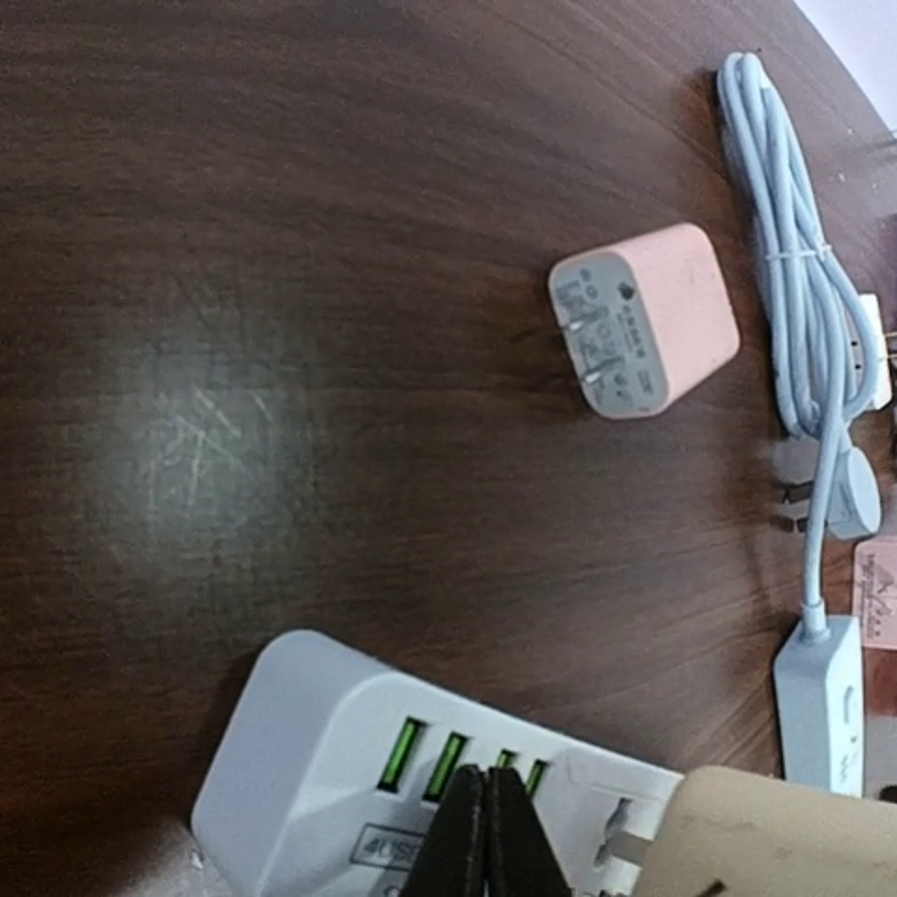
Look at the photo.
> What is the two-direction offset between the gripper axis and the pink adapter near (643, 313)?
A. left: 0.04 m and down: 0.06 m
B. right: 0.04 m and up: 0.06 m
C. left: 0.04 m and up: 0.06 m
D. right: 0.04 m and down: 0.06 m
B
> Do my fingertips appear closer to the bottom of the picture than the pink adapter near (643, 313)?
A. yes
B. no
A
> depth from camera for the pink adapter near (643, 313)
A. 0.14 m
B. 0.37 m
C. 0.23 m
A
